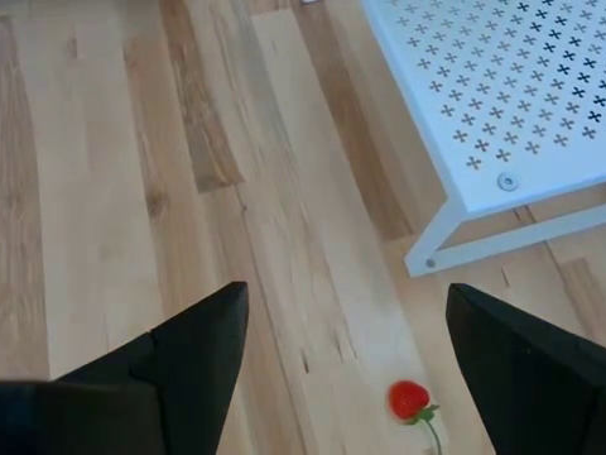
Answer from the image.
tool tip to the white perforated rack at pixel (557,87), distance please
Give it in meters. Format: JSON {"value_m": 0.186}
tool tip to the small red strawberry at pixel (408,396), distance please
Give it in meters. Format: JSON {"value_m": 0.212}
